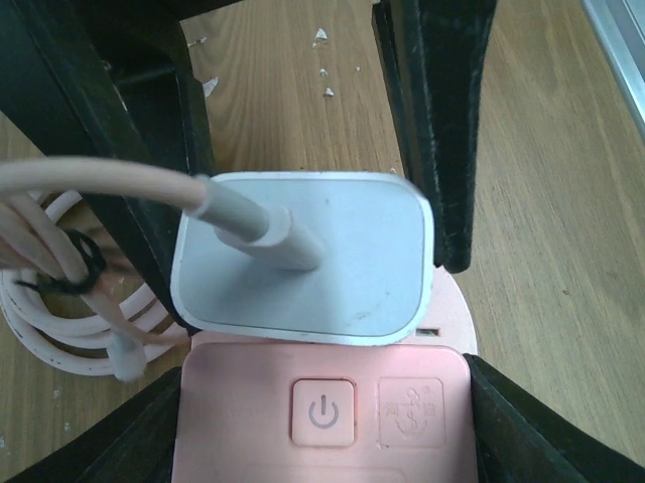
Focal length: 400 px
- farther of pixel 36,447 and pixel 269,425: pixel 36,447
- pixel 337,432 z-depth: 7.5 cm
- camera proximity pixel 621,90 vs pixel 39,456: pixel 39,456
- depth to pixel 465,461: 7.4 cm
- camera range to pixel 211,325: 6.3 cm
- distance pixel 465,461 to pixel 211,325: 5.4 cm
